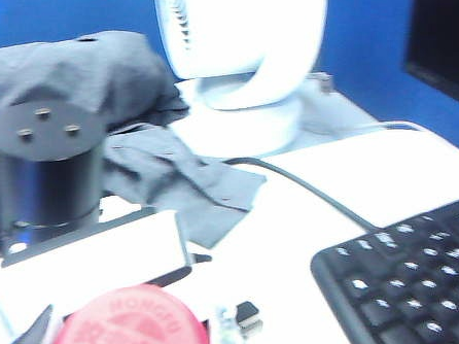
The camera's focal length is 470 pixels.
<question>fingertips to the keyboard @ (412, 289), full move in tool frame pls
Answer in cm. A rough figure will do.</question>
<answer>right 17 cm; down 19 cm; forward 17 cm</answer>
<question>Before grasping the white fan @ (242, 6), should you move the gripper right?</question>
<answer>yes</answer>
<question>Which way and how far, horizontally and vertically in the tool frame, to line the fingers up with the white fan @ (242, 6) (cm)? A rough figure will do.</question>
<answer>right 7 cm; down 7 cm</answer>
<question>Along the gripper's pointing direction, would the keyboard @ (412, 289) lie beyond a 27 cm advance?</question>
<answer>no</answer>
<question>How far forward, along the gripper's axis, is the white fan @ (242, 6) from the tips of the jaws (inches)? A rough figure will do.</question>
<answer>17 in</answer>
